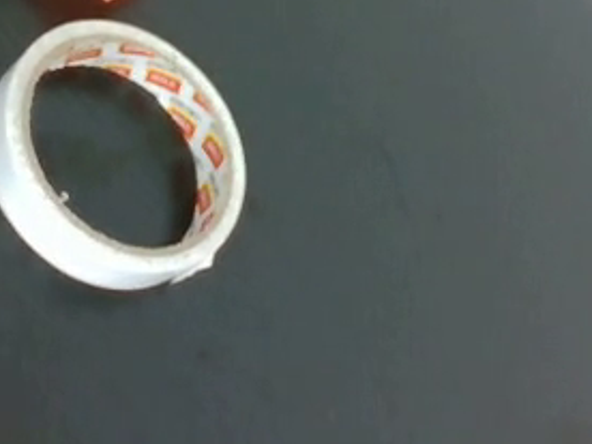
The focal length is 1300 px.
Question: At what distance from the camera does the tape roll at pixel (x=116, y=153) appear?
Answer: 47.4 centimeters

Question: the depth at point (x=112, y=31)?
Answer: 47.0 centimeters

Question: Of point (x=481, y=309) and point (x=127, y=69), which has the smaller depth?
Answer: point (x=127, y=69)

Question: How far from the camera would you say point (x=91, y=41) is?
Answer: 46.7 centimeters

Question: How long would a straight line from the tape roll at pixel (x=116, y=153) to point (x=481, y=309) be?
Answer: 18.3 centimeters

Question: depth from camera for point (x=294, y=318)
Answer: 49.8 centimeters

